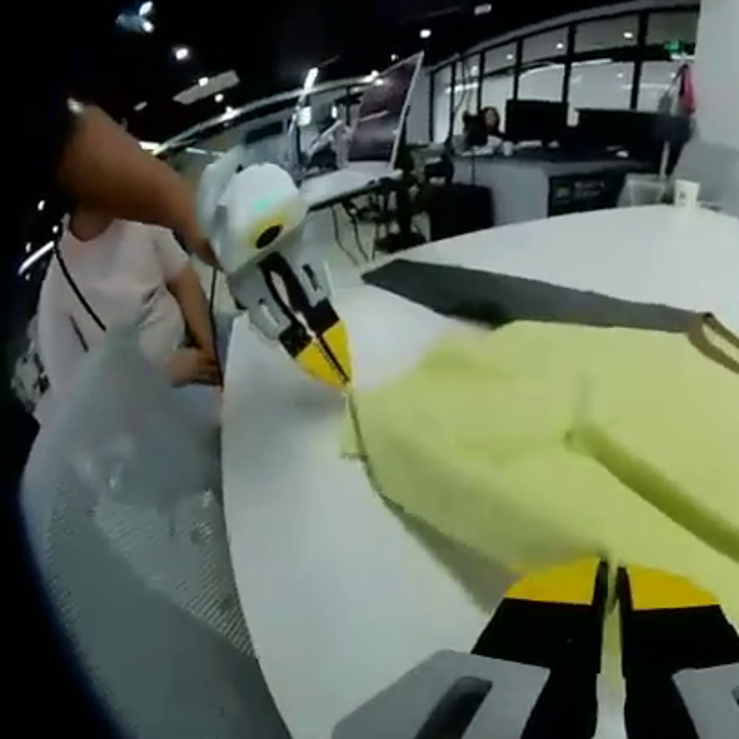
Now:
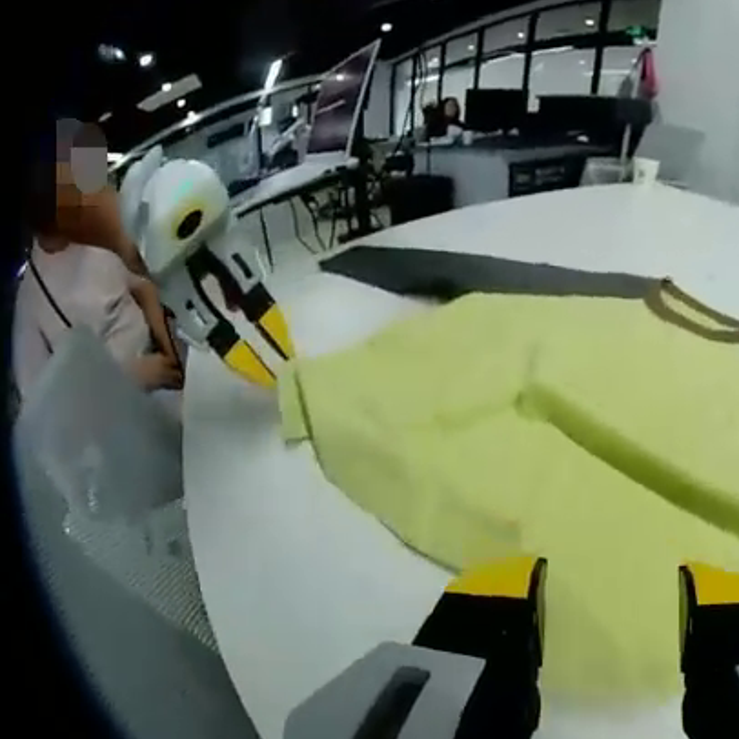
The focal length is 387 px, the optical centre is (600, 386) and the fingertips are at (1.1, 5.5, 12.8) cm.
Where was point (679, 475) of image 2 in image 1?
[717, 519]
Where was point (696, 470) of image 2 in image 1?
[732, 514]
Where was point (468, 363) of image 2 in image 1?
[518, 394]
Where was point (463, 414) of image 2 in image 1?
[512, 445]
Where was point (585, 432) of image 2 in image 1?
[629, 471]
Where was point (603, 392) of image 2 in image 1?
[647, 432]
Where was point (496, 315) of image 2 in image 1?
[543, 345]
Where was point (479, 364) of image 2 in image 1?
[529, 397]
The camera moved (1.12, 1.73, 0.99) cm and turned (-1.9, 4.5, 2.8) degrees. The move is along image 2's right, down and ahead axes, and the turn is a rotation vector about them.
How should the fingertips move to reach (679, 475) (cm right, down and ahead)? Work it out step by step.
Same point in image 1: (717, 519)
Lens distortion: too large to triangulate
Depth by eye ≈ 20.0 cm
Right of the camera ≈ 4.2 cm
Down from the camera ≈ 4.8 cm
Offset = (right, down, depth) − fingertips = (4.2, 4.8, 20.0) − (1.1, 5.5, 12.8) = (3.1, -0.7, 7.2) cm
If I closed now, would that point be between the fingertips? no
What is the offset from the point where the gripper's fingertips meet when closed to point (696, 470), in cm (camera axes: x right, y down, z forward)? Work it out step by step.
Same point in image 1: (732, 514)
Lens distortion: too large to triangulate
Depth by eye ≈ 20.1 cm
Right of the camera ≈ 5.2 cm
Down from the camera ≈ 4.6 cm
Offset = (right, down, depth) − fingertips = (5.2, 4.6, 20.1) − (1.1, 5.5, 12.8) = (4.1, -0.9, 7.3) cm
If I closed now, would that point be between the fingertips? no
